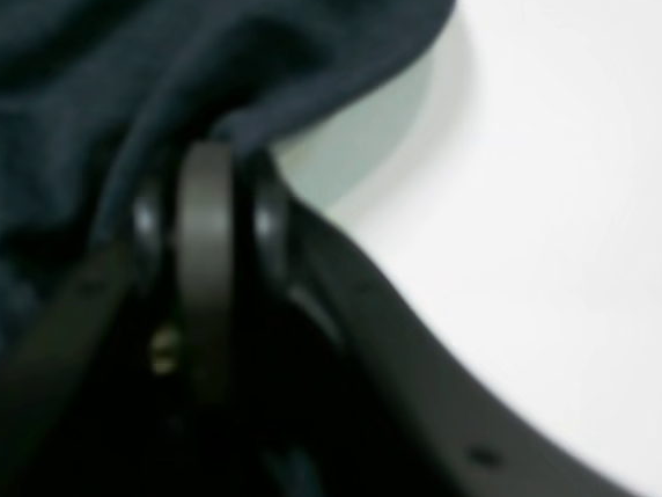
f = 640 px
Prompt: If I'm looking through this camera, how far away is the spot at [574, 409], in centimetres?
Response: about 11.5 cm

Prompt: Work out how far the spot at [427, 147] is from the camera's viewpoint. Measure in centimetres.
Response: about 11.6 cm

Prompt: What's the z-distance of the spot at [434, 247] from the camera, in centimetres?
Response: about 11.4 cm

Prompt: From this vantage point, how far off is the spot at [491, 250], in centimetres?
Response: about 11.6 cm

